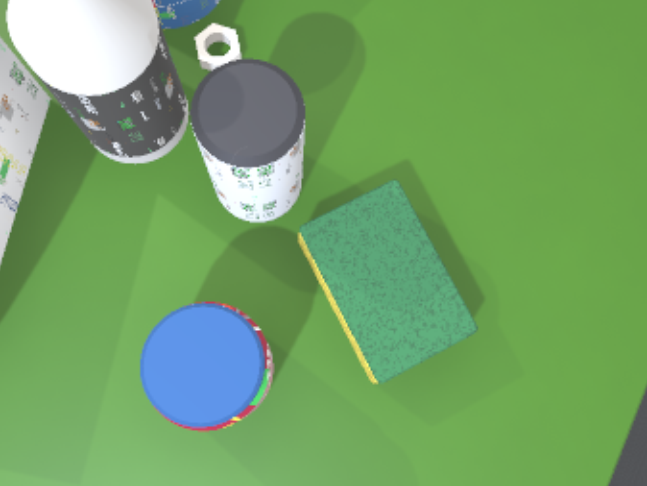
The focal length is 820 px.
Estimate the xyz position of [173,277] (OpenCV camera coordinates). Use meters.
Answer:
(-0.089, 0.021, 0.496)

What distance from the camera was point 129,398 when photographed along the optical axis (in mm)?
483

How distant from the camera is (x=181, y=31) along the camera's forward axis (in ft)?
1.72

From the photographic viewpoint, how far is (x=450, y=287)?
46.2 centimetres

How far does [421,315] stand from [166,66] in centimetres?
19.3

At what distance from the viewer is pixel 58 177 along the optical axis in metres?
0.50

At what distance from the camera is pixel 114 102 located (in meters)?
0.40

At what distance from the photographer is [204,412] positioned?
0.38m

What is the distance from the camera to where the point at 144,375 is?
0.39 meters

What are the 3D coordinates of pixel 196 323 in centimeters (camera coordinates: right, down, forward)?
(-6.0, 3.8, 39.1)

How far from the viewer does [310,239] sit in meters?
0.46

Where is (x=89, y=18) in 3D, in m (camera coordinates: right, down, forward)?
(-0.098, -0.095, 0.347)

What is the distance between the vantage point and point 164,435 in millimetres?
480
